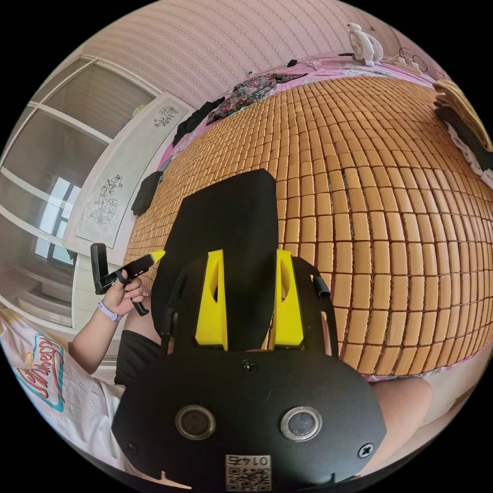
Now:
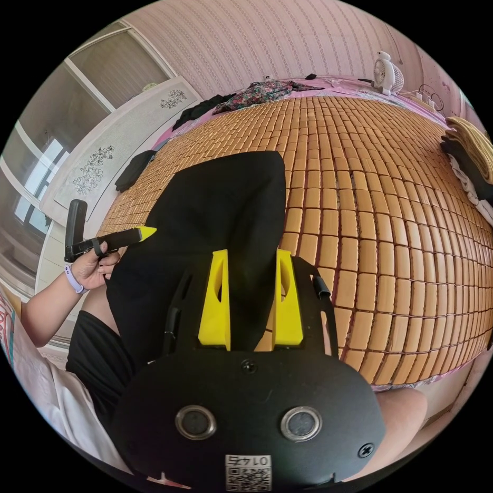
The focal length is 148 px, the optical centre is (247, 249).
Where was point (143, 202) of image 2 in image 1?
[162, 225]
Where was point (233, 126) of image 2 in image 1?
[227, 136]
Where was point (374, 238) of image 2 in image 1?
[367, 238]
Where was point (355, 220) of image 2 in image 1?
[348, 223]
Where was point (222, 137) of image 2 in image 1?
[220, 150]
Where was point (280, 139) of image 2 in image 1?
[272, 144]
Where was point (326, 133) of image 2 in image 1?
[315, 128]
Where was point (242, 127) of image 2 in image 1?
[236, 136]
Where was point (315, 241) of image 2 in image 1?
[312, 248]
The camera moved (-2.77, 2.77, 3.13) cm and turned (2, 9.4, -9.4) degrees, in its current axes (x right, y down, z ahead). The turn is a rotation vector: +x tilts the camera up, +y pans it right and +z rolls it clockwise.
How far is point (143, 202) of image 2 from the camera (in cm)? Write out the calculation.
Match in image 1: (162, 225)
Lens distortion: too large to triangulate
Estimated depth: about 42.2 cm
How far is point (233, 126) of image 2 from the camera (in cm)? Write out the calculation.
Match in image 1: (227, 136)
Lens distortion: too large to triangulate
Estimated depth: about 42.1 cm
